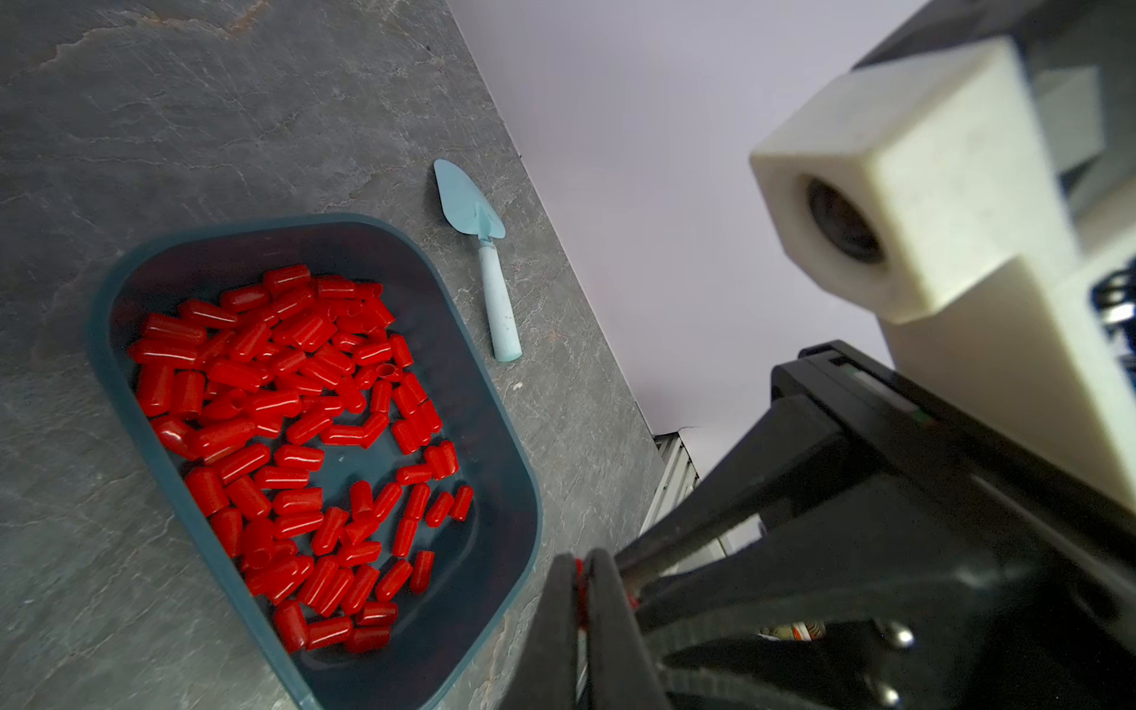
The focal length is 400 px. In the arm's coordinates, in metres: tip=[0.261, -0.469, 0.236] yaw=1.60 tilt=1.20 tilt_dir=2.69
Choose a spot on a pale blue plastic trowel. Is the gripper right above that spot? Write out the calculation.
Pale blue plastic trowel: at (471, 215)
Going straight down, the gripper lands at: (282, 582)
Gap right in the image ~ 0.062 m
Gap up in the image ~ 0.279 m
Image right, in the arm's axes = (cos(yaw), sin(yaw)) = (cos(1.60), sin(1.60)) = (-0.029, 1.000)
Image up, in the arm's axes = (-sin(yaw), cos(yaw)) = (-1.000, -0.029)
Move = gap right * image right + gap up * image up = 0.062 * (-0.029, 1.000) + 0.279 * (-1.000, -0.029) = (-0.281, 0.054) m
Target = tip + move = (0.261, -0.469) + (-0.281, 0.054) = (-0.020, -0.415) m
Distance to move = sqrt((-0.281)**2 + 0.054**2) = 0.286 m
Lined up (within 0.02 m)? 0.286 >= 0.02, so no
